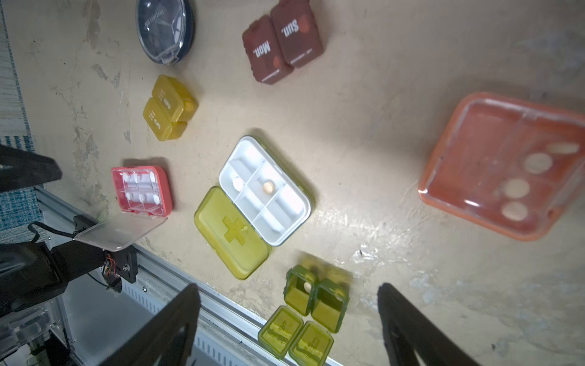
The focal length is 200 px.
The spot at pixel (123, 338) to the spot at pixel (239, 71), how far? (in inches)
24.1 inches.
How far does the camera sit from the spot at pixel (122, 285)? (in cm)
41.2 centimetres.
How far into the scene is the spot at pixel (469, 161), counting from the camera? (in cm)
13.4 centimetres.
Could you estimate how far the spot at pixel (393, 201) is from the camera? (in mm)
168 millimetres.
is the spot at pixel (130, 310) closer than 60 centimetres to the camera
Yes.
